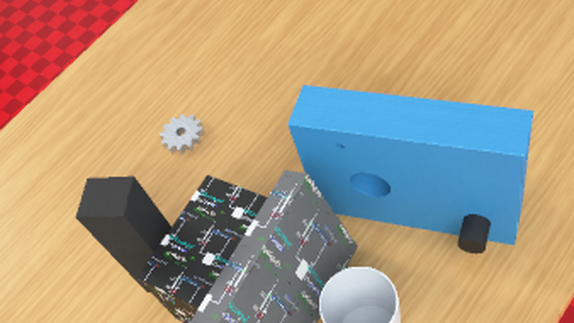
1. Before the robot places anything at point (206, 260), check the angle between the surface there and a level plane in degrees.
about 0°
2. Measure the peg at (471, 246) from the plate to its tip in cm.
about 3cm
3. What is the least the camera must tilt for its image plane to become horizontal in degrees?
about 38°
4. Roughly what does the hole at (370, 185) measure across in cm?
about 4cm
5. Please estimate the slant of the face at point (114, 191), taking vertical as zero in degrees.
about 90°
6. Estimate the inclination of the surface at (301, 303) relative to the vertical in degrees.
about 16°
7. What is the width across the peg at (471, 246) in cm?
about 3cm
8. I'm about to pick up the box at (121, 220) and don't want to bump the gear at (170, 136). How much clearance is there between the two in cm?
about 15cm
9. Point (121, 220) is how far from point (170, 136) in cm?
about 26cm
